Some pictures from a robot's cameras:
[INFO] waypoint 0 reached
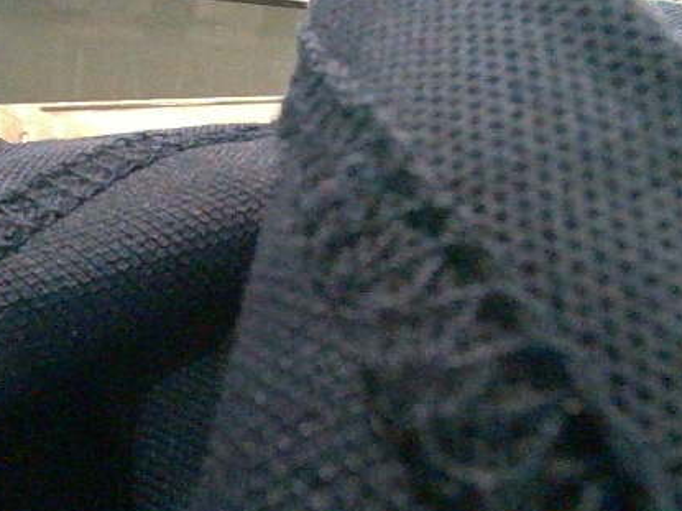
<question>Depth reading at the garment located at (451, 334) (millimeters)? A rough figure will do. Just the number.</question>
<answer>55</answer>
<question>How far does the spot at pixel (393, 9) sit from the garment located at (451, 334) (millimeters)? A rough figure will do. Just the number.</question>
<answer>30</answer>
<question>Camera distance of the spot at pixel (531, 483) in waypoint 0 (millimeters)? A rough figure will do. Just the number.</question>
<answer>53</answer>
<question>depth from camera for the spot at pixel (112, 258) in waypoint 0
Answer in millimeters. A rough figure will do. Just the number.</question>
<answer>60</answer>
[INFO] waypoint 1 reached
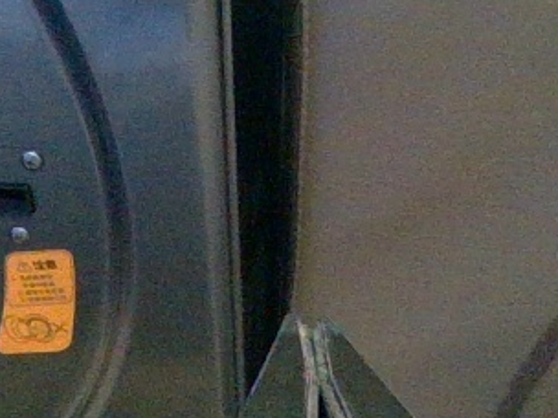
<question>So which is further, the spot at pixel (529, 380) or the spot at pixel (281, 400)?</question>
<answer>spot at pixel (529, 380)</answer>
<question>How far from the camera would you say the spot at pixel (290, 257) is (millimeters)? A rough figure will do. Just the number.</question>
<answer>353</answer>
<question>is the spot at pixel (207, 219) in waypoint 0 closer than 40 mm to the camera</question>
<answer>Nope.</answer>
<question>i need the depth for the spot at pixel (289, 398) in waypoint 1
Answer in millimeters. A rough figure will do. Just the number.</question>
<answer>82</answer>
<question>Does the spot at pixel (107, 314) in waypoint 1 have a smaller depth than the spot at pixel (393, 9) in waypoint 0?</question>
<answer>Nope.</answer>
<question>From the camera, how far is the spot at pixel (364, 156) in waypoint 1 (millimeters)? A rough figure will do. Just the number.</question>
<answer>317</answer>
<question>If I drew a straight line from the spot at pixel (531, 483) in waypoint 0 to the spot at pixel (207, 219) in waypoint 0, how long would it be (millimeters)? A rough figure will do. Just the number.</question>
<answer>36</answer>
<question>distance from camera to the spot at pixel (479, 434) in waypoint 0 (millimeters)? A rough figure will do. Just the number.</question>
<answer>54</answer>
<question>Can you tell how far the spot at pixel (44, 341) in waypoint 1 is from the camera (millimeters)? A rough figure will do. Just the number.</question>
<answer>340</answer>
